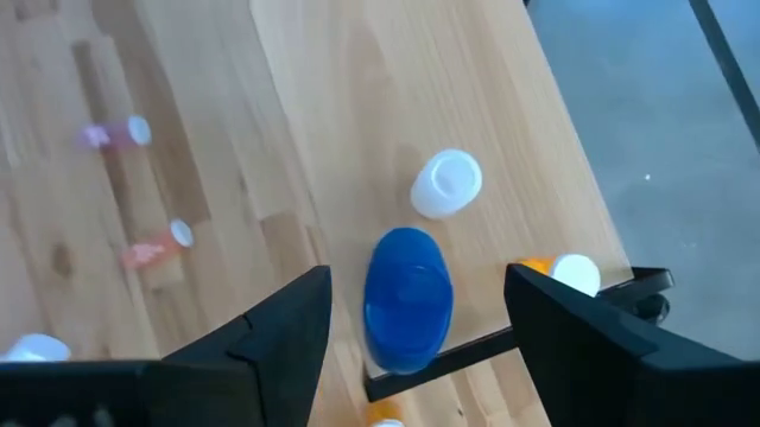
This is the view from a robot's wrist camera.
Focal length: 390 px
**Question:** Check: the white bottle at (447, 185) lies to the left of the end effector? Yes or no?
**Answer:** No

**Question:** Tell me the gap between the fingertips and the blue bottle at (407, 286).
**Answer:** 0.062 metres

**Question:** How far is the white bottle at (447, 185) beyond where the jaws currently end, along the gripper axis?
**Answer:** 0.102 metres

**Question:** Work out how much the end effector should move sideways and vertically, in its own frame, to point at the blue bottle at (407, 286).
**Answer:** Left 0.002 metres, down 0.033 metres

